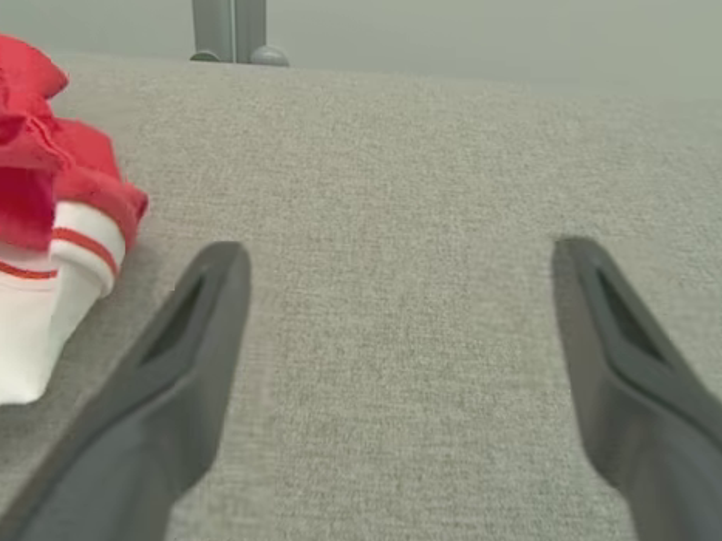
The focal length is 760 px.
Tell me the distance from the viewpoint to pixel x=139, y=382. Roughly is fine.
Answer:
roughly 9 centimetres
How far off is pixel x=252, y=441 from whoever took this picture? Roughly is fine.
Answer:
roughly 23 centimetres
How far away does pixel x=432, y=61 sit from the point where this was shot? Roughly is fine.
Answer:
roughly 77 centimetres
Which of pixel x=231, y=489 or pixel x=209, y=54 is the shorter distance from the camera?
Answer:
pixel x=231, y=489
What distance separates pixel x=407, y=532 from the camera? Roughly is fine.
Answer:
roughly 21 centimetres
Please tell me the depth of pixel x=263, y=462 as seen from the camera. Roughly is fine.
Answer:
roughly 22 centimetres
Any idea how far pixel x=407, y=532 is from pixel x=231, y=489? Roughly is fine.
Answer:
roughly 5 centimetres
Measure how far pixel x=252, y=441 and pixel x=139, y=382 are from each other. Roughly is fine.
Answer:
roughly 15 centimetres
